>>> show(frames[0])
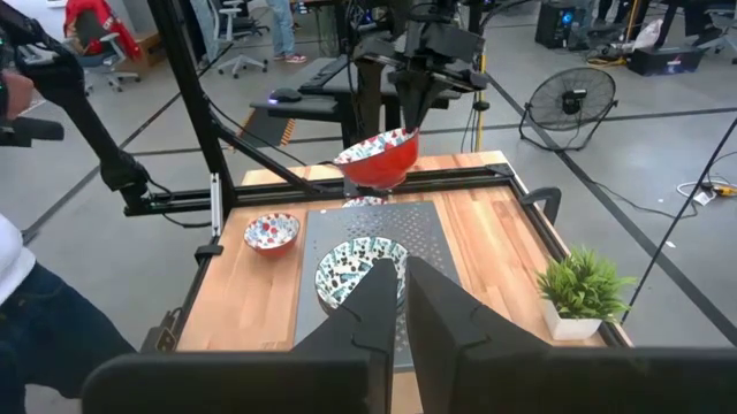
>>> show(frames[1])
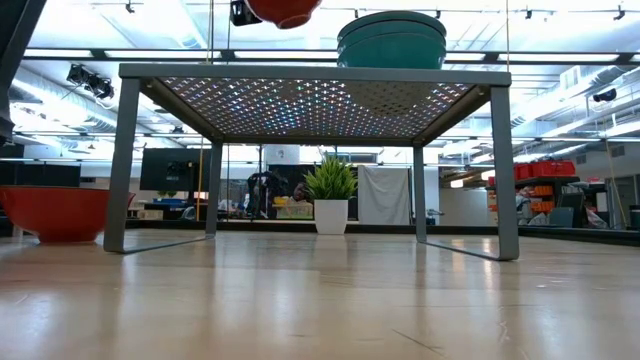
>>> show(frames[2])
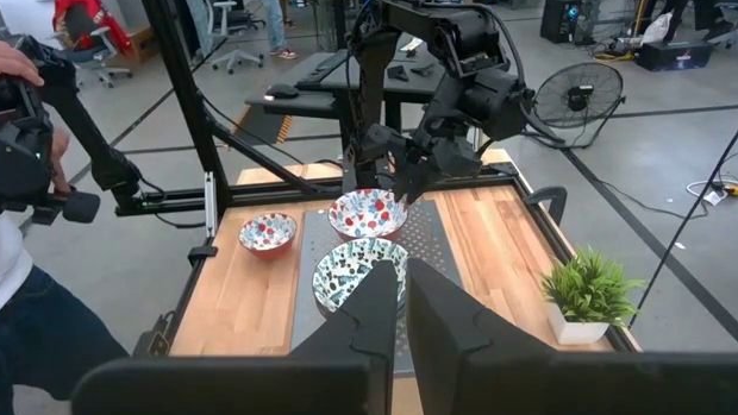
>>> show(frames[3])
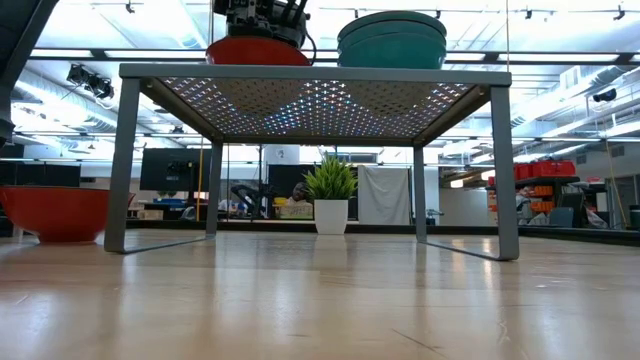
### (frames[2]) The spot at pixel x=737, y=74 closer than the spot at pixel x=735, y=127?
No.

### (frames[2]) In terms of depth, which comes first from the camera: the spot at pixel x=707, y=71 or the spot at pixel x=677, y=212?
The spot at pixel x=677, y=212 is nearer the lens.

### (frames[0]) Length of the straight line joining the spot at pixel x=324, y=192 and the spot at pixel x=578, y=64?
~169.9 inches

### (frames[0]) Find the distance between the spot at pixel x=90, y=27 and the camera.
Roughly 166.5 inches.

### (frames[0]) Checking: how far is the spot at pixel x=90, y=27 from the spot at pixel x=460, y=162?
Approximately 198.9 inches.

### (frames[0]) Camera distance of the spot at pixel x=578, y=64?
162.5 inches, roughly.

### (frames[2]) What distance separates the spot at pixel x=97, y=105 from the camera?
Roughly 155.4 inches.

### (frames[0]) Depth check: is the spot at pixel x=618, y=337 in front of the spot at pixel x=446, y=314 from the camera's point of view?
No.

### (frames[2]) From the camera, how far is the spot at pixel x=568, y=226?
I'd estimate 82.8 inches.

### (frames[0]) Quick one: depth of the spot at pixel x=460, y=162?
Looks like 41.5 inches.

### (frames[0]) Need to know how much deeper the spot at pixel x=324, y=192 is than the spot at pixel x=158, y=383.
My estimate is 36.3 inches.

